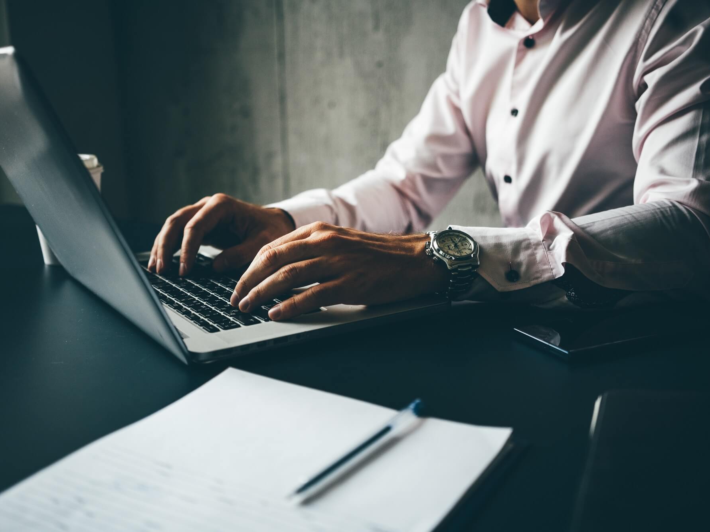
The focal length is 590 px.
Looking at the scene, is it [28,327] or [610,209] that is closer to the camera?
[28,327]

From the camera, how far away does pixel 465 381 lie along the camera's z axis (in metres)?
0.54

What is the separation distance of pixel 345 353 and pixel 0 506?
33cm

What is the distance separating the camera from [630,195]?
115 centimetres

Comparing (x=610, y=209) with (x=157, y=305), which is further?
(x=610, y=209)

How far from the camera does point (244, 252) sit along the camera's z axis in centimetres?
90

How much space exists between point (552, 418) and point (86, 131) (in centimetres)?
327

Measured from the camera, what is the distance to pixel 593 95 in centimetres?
110

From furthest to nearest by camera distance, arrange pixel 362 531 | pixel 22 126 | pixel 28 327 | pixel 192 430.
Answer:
pixel 28 327 > pixel 22 126 > pixel 192 430 > pixel 362 531

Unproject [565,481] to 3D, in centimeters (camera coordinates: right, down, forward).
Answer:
(14, 14, 39)

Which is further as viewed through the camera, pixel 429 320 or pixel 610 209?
pixel 610 209

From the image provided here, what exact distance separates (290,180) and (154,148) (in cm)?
92

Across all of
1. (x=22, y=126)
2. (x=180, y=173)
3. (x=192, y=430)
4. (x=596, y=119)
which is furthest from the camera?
(x=180, y=173)

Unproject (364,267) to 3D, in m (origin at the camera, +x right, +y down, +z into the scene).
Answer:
(0.01, 0.00, 0.70)

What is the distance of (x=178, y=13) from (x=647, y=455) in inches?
133

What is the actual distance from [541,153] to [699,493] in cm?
92

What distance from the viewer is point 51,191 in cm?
60

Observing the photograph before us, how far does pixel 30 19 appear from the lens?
2823 millimetres

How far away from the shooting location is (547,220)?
78cm

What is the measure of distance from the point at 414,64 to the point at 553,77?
1.39 meters

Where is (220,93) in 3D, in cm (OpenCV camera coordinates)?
(-73, -94, 320)

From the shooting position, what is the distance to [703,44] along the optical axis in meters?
0.88

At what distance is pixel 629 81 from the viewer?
106cm
